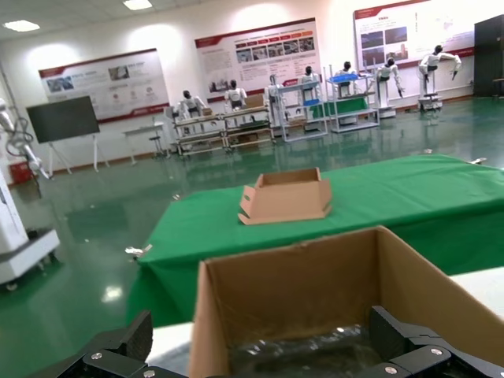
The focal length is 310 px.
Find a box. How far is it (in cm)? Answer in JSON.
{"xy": [294, 194], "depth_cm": 110.6}
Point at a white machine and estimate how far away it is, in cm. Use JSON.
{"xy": [21, 252], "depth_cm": 235.1}
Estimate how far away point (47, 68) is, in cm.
718.4
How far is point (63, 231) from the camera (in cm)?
360.3
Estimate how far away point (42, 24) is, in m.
6.787
